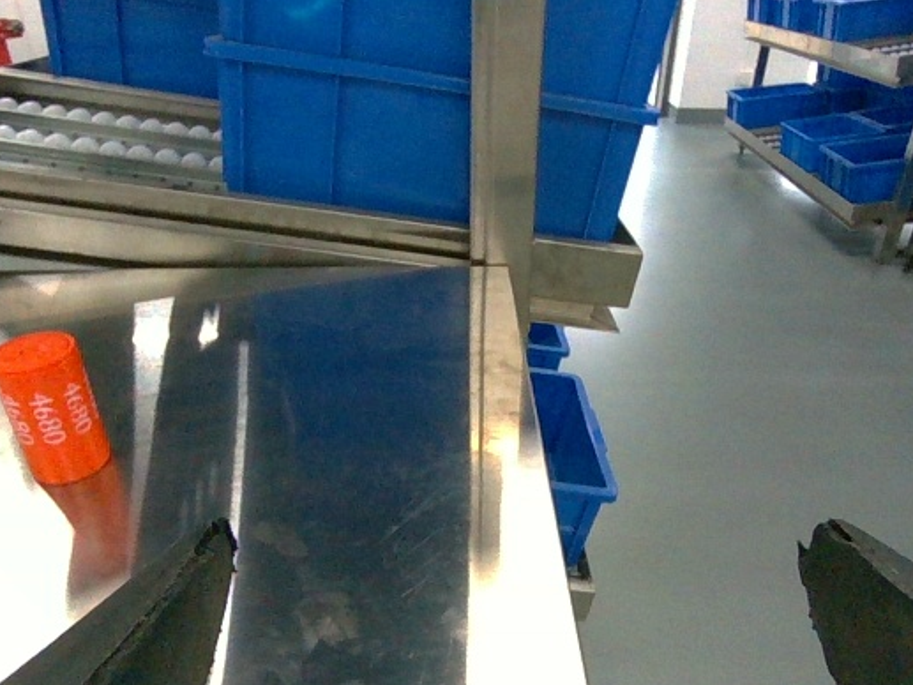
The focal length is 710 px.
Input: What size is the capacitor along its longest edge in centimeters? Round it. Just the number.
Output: 10
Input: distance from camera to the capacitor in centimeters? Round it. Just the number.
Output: 40
